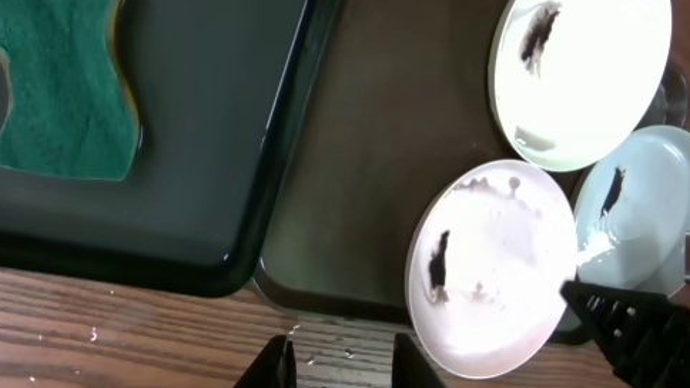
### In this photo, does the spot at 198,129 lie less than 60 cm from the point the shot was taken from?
Yes

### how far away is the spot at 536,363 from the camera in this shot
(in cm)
Roughly 47.7 cm

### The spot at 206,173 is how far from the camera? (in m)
Roughly 0.298 m

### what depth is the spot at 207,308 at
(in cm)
Roughly 32.6 cm

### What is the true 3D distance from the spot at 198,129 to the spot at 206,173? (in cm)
Roughly 2.9 cm

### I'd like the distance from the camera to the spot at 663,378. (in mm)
Roughly 332 mm

